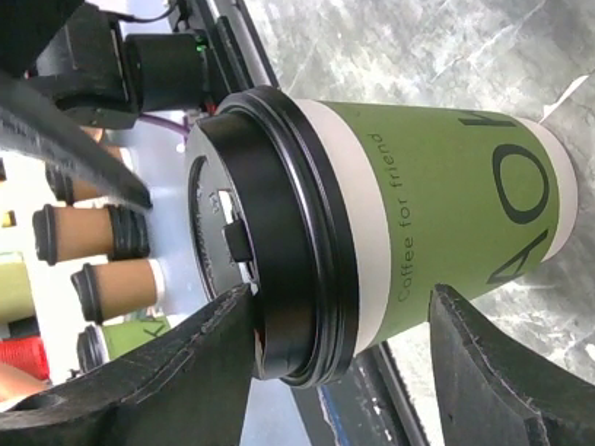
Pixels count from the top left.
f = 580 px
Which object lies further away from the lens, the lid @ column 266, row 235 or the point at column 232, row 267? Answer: The point at column 232, row 267
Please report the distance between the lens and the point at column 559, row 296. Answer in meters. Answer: Approx. 0.213 meters
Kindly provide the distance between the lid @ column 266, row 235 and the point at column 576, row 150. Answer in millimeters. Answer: Approx. 126 millimeters
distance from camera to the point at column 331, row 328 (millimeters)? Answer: Approx. 141 millimeters
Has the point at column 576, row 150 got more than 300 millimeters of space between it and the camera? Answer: Nope
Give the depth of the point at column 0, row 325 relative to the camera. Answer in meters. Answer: Approx. 2.425 meters
